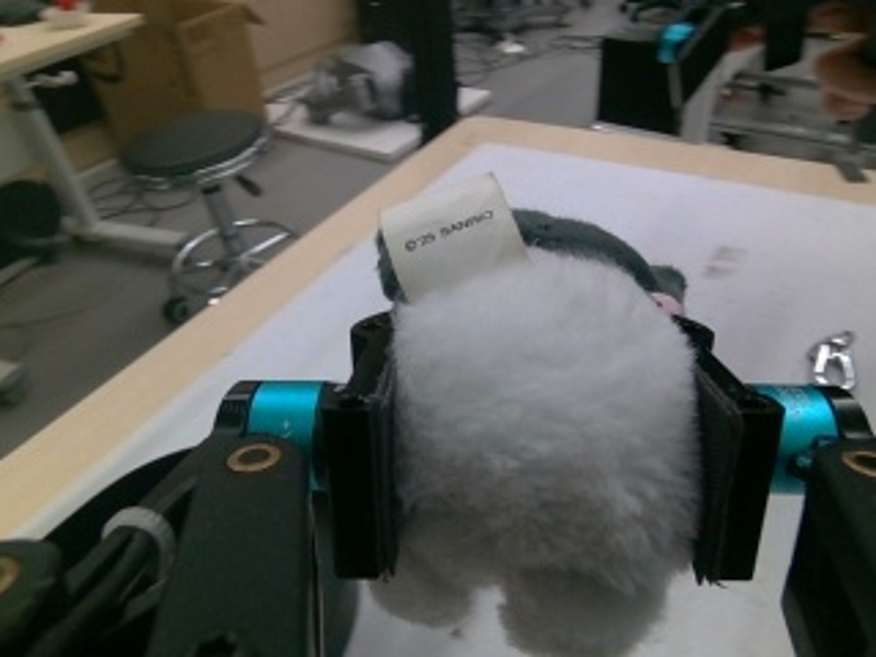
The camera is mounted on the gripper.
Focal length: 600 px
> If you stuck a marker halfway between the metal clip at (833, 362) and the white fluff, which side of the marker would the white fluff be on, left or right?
left
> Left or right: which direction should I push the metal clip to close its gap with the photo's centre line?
left
